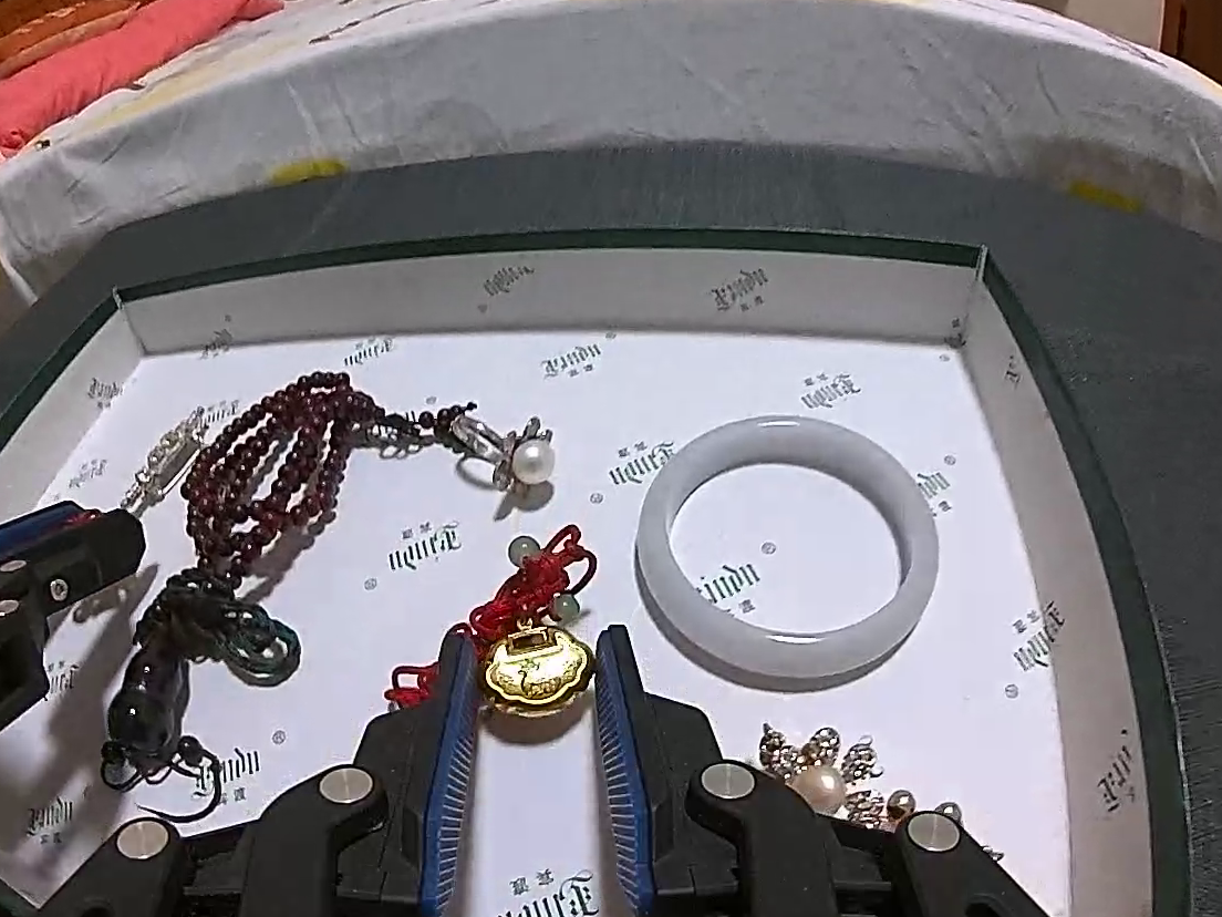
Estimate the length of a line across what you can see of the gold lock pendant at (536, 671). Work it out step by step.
Physical size ≈ 1.7 cm
Edge pixels: (532, 627), (541, 712)
Size in the image = √((541 − 532)² + (712 − 627)²) = 85 px
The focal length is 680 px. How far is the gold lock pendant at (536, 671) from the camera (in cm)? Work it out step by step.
Distance = focal length × physical size ÷ size in the image = 680 × 1.7 ÷ 85 = 13.6 cm
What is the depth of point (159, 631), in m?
0.145
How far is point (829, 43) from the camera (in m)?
0.312
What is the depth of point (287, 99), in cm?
43.3
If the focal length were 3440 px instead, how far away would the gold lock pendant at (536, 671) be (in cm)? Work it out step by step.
Distance = focal length × physical size ÷ size in the image = 3440 × 1.7 ÷ 85 = 68.8 cm
